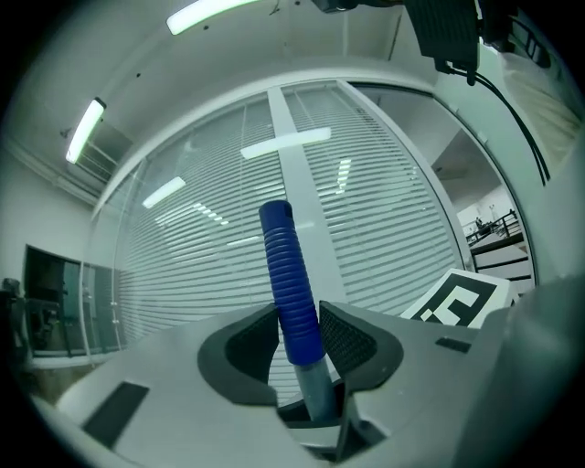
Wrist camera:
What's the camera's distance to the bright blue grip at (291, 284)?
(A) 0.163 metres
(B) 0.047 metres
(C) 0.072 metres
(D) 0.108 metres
(D)
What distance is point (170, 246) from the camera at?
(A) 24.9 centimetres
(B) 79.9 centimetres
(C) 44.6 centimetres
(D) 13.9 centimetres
(C)
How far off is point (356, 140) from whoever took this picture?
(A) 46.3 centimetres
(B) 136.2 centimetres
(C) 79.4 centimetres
(A)
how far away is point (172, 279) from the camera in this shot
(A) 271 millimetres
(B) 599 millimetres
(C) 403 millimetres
(C)
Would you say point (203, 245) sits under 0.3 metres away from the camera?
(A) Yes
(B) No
(B)
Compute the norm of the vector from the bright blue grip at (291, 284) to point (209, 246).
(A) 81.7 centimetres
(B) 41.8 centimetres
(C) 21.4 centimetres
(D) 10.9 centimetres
(B)
